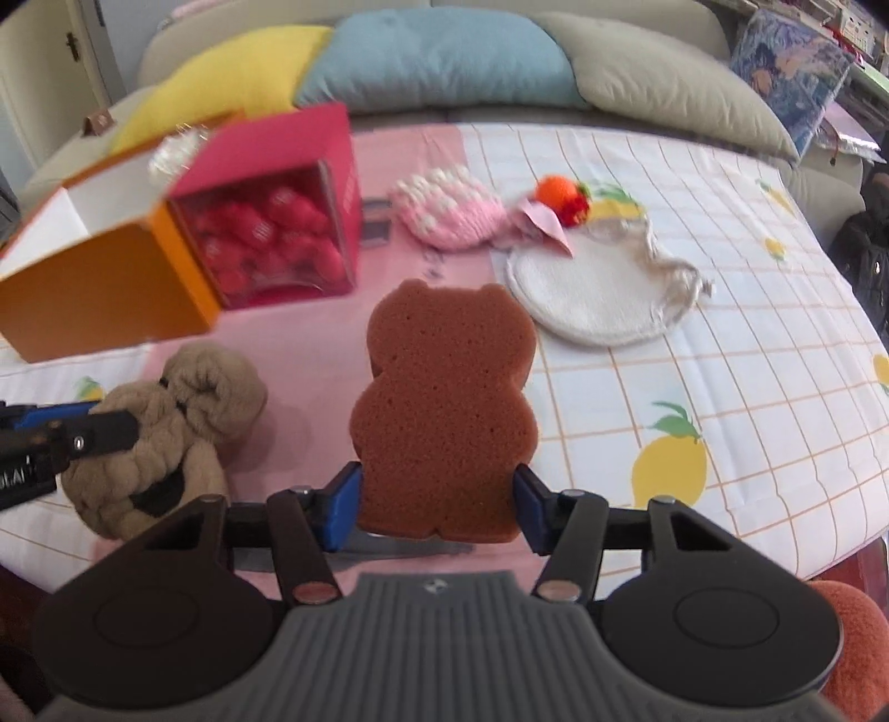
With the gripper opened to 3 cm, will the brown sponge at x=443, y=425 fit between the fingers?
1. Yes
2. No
2.
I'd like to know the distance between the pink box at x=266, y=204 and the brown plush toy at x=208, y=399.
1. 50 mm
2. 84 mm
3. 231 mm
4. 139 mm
4.
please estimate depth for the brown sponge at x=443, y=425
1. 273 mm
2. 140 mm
2.
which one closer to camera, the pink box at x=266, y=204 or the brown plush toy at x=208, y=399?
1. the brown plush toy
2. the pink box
1.
